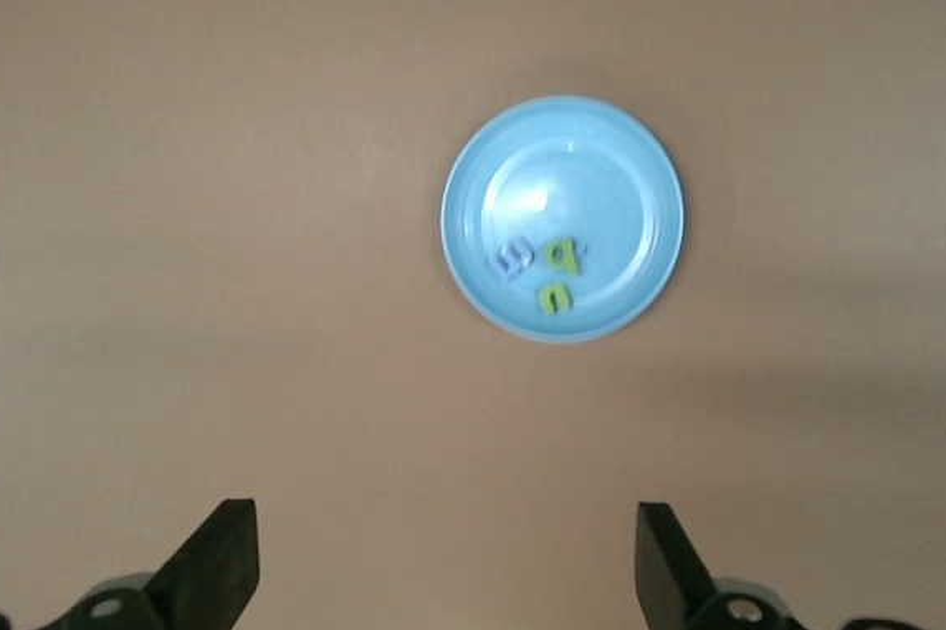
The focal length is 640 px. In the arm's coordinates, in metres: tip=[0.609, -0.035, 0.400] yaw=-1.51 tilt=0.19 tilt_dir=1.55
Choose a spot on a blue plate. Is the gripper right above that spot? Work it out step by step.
Blue plate: pixel (564, 199)
Going straight down, the gripper lands at: (560, 336)
Gap right in the image: about 0.004 m
Gap up in the image: about 0.115 m
Image right, in the arm's axes = (cos(yaw), sin(yaw)) = (cos(-1.51), sin(-1.51)) = (0.061, -0.998)
Image up, in the arm's axes = (-sin(yaw), cos(yaw)) = (0.998, 0.061)
Move = gap right * image right + gap up * image up = 0.004 * (0.061, -0.998) + 0.115 * (0.998, 0.061) = (0.115, 0.003) m
New position = tip + move = (0.609, -0.035) + (0.115, 0.003) = (0.724, -0.032) m
Length of the move = sqrt(0.115^2 + 0.003^2) = 0.115 m
Lined up (within 0.02 m)? 0.115 >= 0.02, so no
